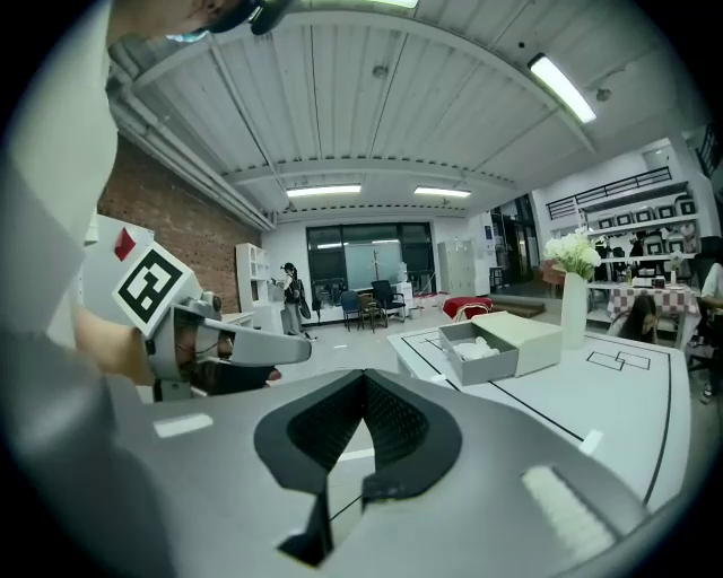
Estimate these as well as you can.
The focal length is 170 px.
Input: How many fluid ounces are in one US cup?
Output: There are 8 US fluid ounces in one US cup.
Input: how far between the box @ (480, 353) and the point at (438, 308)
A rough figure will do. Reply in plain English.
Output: The 3D distance between the box @ (480, 353) and the point at (438, 308) comes to 3.6 m.
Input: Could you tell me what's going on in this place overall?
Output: This is a large indoor room with a white corrugated ceiling, bright strip lights and a brick wall on the left. A gripper is held near a white table, and there are shelves, chairs and a few people further back.
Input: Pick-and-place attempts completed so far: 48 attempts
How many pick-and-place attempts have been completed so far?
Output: 48 attempts
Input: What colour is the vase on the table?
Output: The vase is white.
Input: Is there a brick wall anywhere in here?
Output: Yes, there is a brick wall on the left side.
